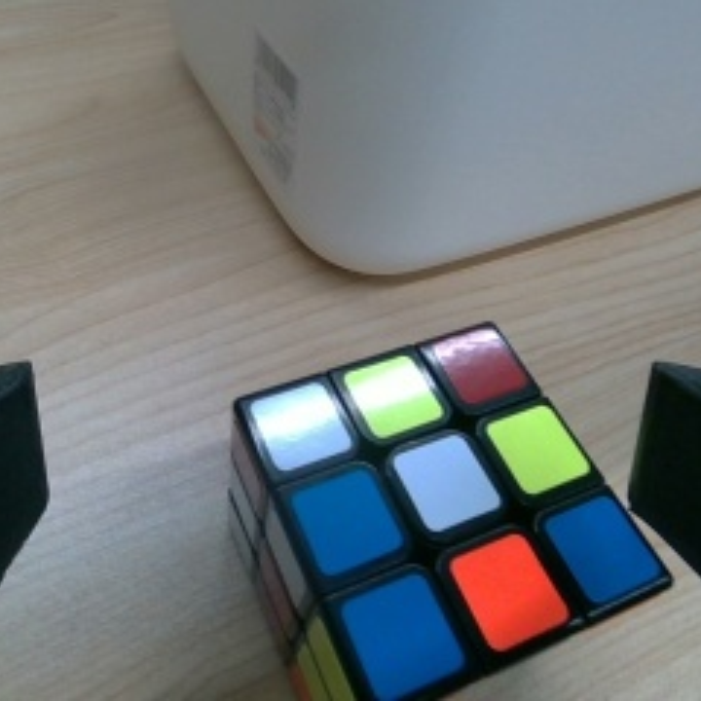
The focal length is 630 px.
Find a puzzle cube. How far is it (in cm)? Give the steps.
Location: (439, 541)
Endpoints: (366, 360), (497, 666)
Size in pixels = sqrt((497 - 366)^2 + (666 - 360)^2) = 333 px
Actual size ≈ 5.4 cm
Distance = focal length * actual size / size in pixels = 630 * 5.4 / 333 = 10.2 cm
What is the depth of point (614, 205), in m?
0.215
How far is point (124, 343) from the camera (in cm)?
18.5
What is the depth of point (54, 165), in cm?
22.7
